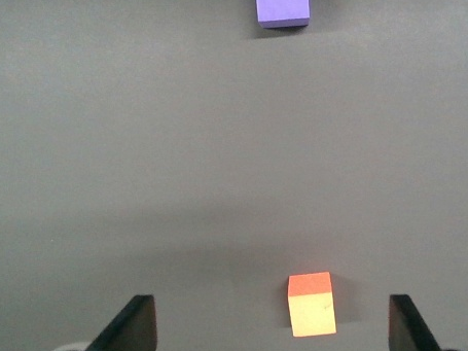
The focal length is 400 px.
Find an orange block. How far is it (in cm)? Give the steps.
Location: (310, 290)
Edges: (307, 273), (314, 335)
Size in the image = sqrt((314 - 307)**2 + (335 - 273)**2) = 62 px
Physical size ~ 8.5 cm
Depth = focal length * physical size / size in the image = 400 * 8.5 / 62 = 54.8 cm
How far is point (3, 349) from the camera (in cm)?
63.4
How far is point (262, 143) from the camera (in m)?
0.553
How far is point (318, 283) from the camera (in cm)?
56.8
